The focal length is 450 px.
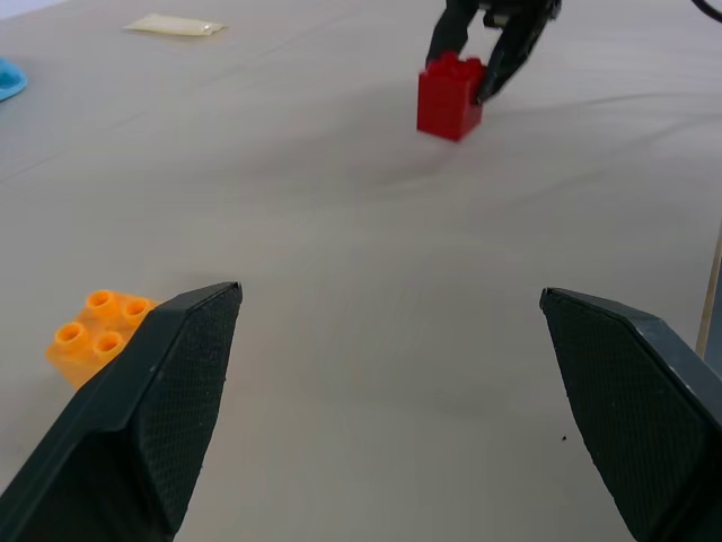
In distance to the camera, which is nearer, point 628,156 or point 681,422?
point 681,422

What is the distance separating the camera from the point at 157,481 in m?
0.061

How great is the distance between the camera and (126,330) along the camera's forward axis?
165 millimetres

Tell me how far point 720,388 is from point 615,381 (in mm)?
15

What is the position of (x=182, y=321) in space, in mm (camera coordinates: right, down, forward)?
(-29, 8, 72)

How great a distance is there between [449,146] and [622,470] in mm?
266

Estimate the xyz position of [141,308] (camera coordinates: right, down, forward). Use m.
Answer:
(-0.085, 0.014, 0.171)

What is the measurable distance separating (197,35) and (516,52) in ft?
1.364

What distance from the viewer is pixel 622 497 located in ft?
0.230

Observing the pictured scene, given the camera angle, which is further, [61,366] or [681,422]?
[61,366]

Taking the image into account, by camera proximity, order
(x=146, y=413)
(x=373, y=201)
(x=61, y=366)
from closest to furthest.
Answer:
(x=146, y=413)
(x=61, y=366)
(x=373, y=201)

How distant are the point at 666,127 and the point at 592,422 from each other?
31.6 cm

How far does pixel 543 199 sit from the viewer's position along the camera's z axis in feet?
0.841

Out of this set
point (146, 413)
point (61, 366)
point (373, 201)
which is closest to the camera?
point (146, 413)

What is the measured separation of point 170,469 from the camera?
0.211 feet

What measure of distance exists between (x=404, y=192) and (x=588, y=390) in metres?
0.203

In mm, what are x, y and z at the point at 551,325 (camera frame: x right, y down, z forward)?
(43, 12, 100)

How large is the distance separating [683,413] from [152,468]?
0.073m

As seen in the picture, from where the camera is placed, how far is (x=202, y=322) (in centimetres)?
7.8

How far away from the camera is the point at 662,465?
6.3cm

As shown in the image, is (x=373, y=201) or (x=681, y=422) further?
(x=373, y=201)

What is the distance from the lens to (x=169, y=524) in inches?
2.54

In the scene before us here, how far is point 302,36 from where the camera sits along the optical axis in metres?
0.502
